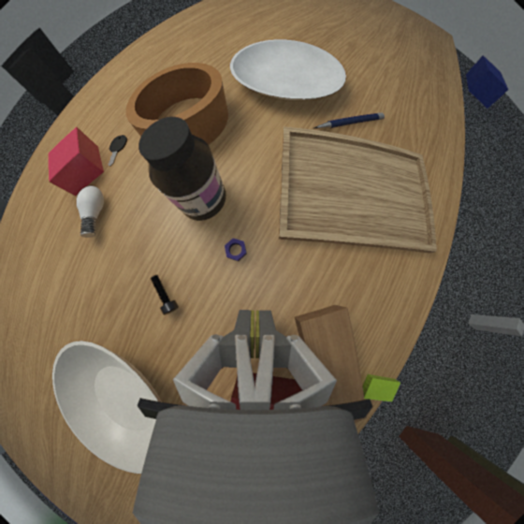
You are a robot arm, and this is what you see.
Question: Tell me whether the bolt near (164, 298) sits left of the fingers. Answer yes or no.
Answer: Yes.

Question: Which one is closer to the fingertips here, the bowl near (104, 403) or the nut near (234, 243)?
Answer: The nut.

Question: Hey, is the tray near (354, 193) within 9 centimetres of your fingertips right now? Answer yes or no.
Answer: No.

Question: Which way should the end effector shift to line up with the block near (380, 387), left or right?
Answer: Right.

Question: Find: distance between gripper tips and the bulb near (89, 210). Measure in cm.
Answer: Roughly 18.4 centimetres.

